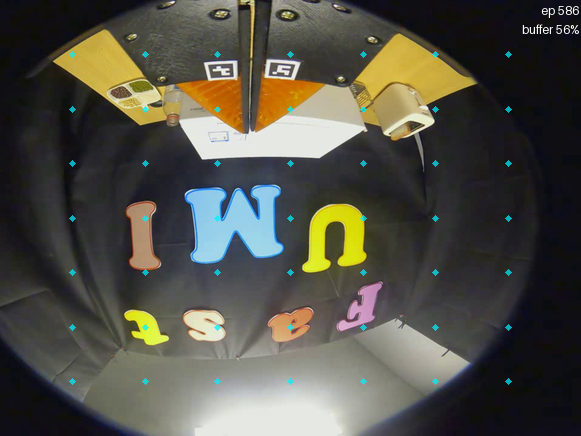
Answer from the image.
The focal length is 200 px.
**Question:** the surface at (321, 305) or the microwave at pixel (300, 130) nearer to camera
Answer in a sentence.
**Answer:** The microwave at pixel (300, 130) is closer to the camera.

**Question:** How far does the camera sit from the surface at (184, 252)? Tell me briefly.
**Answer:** 24.8 in, roughly.

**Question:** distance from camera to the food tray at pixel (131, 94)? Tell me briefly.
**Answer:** Looks like 13.0 in.

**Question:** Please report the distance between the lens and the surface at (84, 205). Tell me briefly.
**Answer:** Roughly 18.5 in from the viewpoint.

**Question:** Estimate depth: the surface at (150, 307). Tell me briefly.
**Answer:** Roughly 24.0 in from the viewpoint.

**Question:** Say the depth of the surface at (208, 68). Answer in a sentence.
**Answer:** It's about 2.1 in away.

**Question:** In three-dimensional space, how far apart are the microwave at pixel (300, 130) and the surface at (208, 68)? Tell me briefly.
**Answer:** 15.3 in

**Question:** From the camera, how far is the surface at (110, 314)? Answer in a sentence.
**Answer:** It's about 21.0 in away.

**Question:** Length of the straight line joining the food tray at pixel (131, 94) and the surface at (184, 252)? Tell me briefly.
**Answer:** 25.9 in

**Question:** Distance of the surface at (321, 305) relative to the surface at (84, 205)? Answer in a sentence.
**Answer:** I'd say 46.1 in.

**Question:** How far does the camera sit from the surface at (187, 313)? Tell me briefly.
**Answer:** Estimated at 26.2 in.

